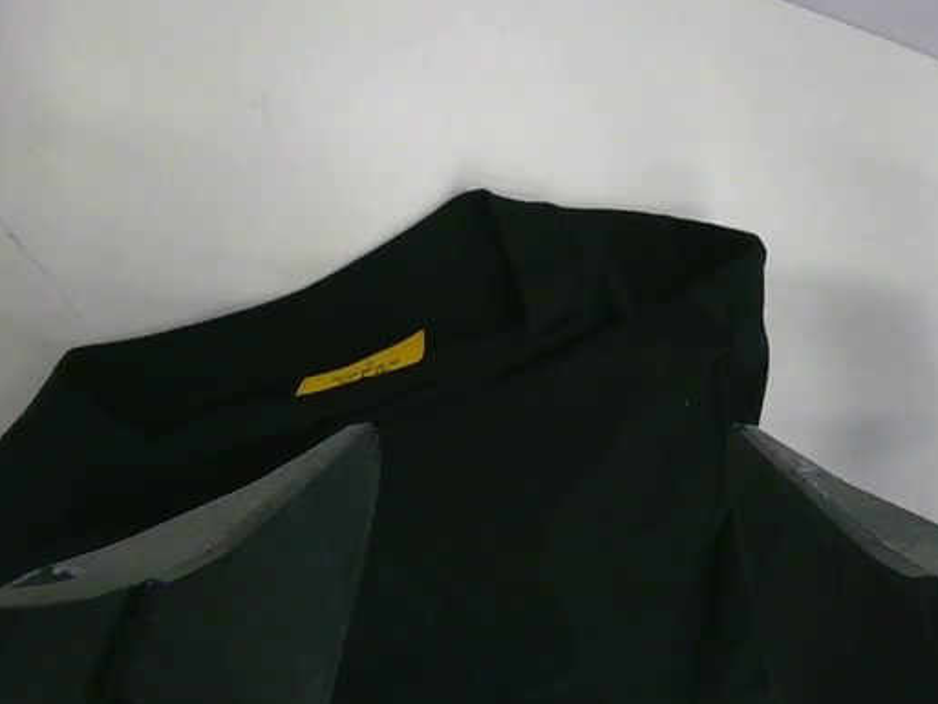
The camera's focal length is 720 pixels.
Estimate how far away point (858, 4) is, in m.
0.37
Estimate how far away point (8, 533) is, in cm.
21.2
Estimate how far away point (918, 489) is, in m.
0.39
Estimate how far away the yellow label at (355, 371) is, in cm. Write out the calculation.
Physical size ≈ 4.8 cm
Edge pixels: (298, 396), (424, 343)
Apparent size = √((424 - 298)² + (396 - 343)²) = 137 px
Depth = focal length × physical size / apparent size = 720 × 4.8 / 137 = 25.2 cm
